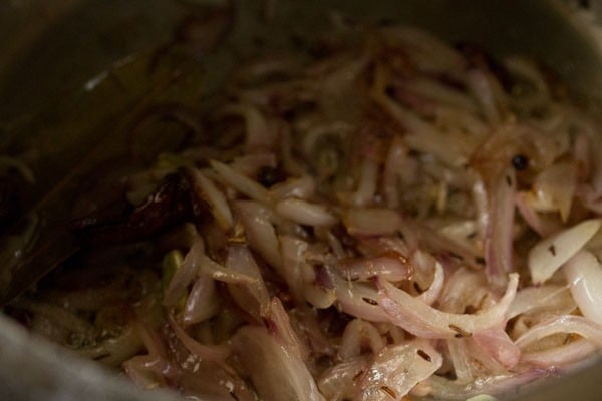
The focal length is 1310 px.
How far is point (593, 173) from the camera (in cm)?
44.7
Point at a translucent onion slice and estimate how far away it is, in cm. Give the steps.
Position in the image: (438, 318)
Endpoints: (379, 304), (505, 315)
Apparent size = sqrt((505 - 379)**2 + (315 - 304)**2) = 126 px
True size ~ 3.8 cm
Depth = focal length * true size / apparent size = 1310 * 3.8 / 126 = 39.5 cm
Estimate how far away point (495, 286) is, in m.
0.41
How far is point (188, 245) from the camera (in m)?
0.41
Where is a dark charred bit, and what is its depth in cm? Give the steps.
Position in the image: (142, 216)
Endpoints: (81, 240), (191, 196)
Apparent size = sqrt((191 - 81)**2 + (240 - 196)**2) = 118 px
True size ~ 3.7 cm
Depth = focal length * true size / apparent size = 1310 * 3.7 / 118 = 41.1 cm
